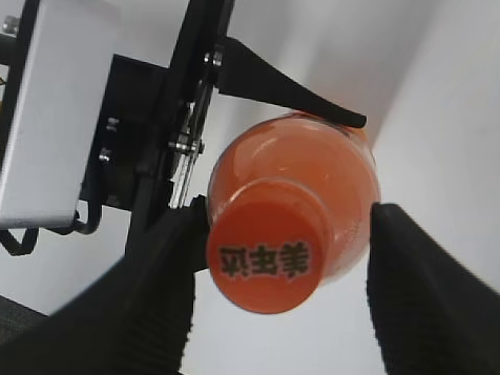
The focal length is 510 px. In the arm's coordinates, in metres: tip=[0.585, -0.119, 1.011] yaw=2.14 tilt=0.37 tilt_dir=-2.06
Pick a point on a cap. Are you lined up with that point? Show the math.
Cap: pixel (265, 257)
Spot straight below the gripper: (283, 243)
Offset right in the image ≈ -0.004 m
Offset up in the image ≈ -0.005 m
Image right, in the arm's axes = (cos(yaw), sin(yaw)) = (cos(2.14), sin(2.14)) = (-0.539, 0.842)
Image up, in the arm's axes = (-sin(yaw), cos(yaw)) = (-0.842, -0.539)
Move = offset right × image right + offset up × image up = -0.004 × (-0.539, 0.842) + (-0.005) × (-0.842, -0.539) = (0.006, -0.001) m
Goal = tip + move = (0.585, -0.119) + (0.006, -0.001) = (0.591, -0.120) m
Length of the move = √(0.006² + (-0.001)²) = 0.006 m
Lined up (within 0.02 m)? 0.006 < 0.02, so yes
